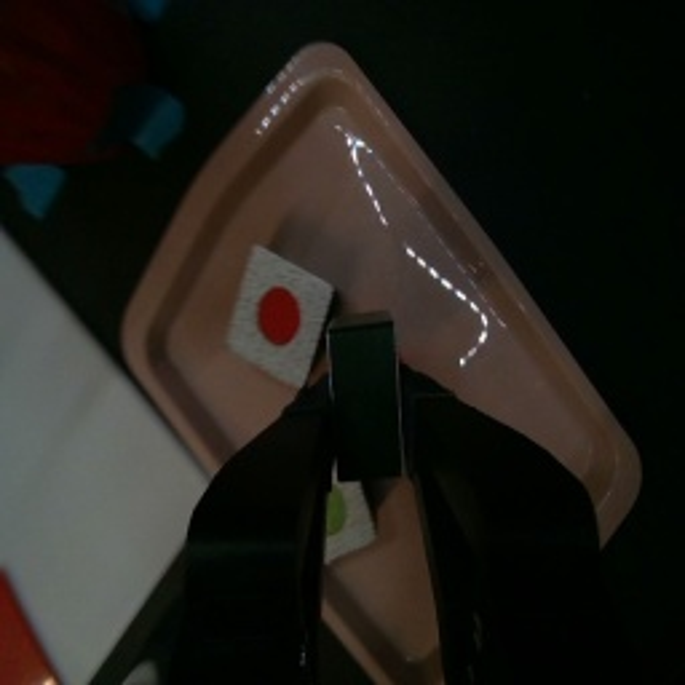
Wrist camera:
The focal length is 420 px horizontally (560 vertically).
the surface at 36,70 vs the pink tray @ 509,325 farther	The pink tray @ 509,325
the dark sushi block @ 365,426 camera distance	11.2 centimeters
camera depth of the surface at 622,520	18.9 centimeters
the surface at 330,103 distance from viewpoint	18.6 centimeters
